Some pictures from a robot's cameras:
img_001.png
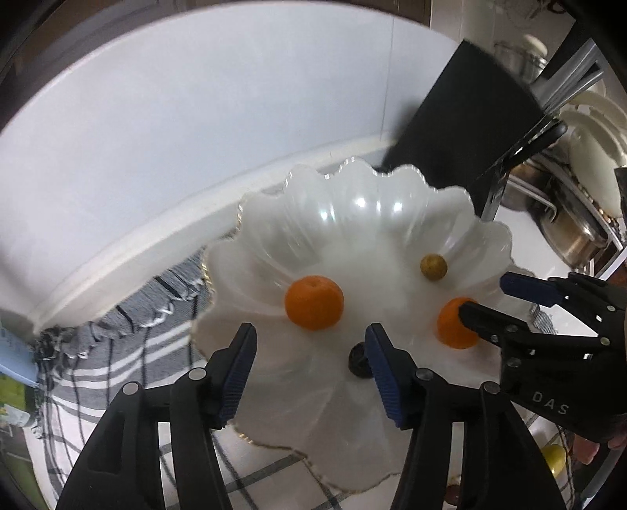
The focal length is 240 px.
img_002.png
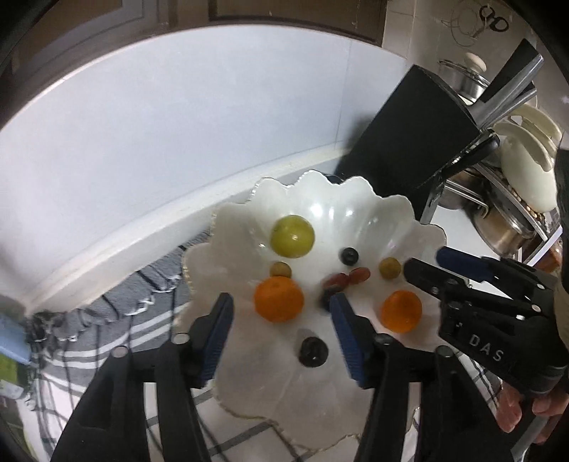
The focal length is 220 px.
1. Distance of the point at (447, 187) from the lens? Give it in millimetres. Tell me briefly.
Estimated at 277 mm.
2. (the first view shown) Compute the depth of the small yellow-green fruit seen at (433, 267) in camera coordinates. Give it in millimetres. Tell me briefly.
212 mm.
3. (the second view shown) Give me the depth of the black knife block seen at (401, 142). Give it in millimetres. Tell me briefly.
About 218 mm.
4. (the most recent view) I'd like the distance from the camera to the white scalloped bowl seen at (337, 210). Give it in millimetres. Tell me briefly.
269 mm.
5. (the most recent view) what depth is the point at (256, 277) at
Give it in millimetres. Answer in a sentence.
That's 229 mm.
